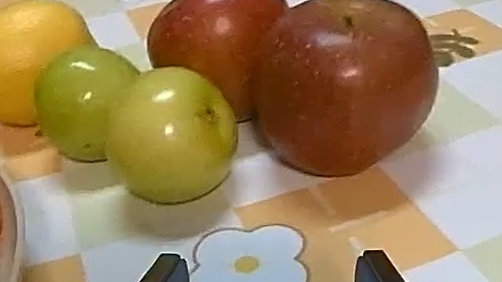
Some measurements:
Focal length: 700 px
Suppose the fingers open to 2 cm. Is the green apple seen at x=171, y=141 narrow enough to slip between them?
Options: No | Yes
No
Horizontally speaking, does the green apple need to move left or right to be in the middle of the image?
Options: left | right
right
